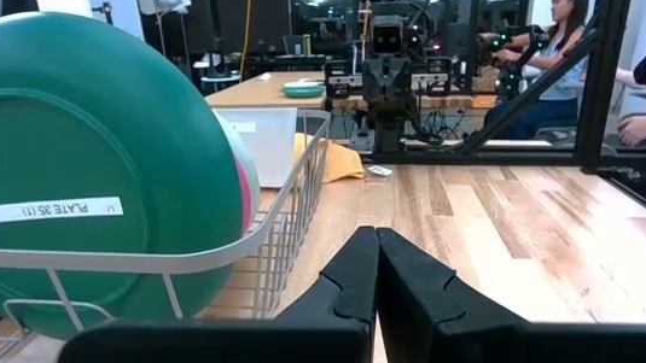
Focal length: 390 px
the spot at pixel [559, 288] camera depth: 14 in
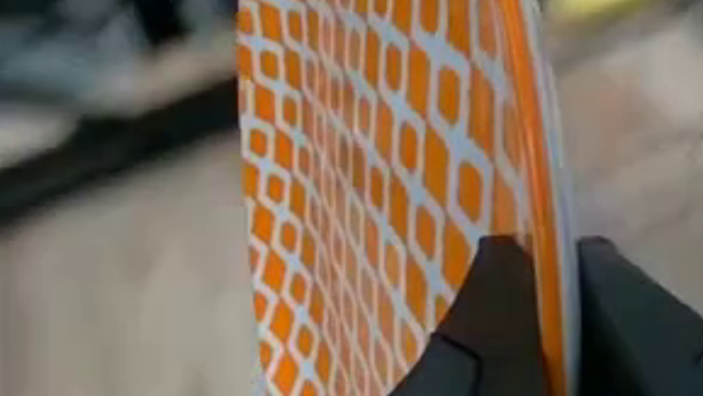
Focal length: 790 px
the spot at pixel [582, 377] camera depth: 3 in
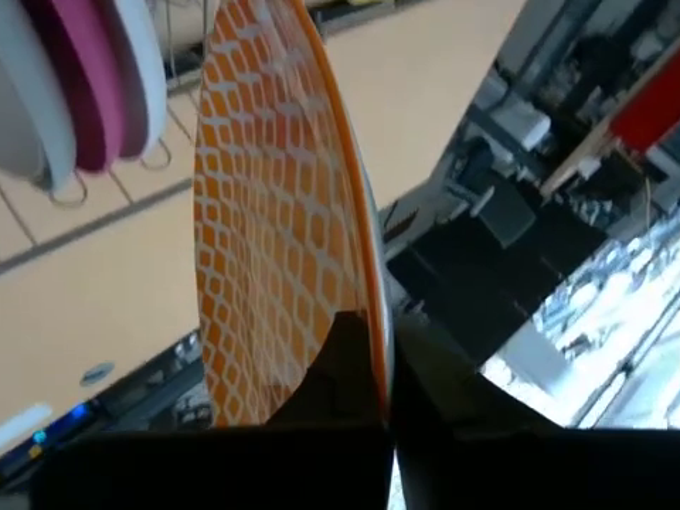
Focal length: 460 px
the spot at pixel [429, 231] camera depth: 192 in
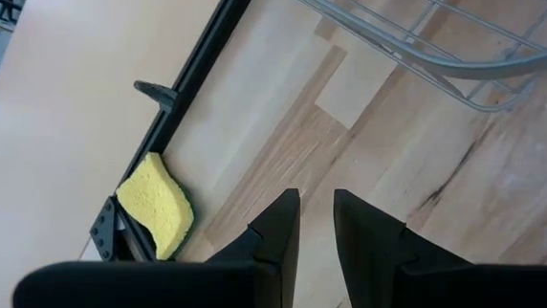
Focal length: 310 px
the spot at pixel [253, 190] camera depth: 12 in
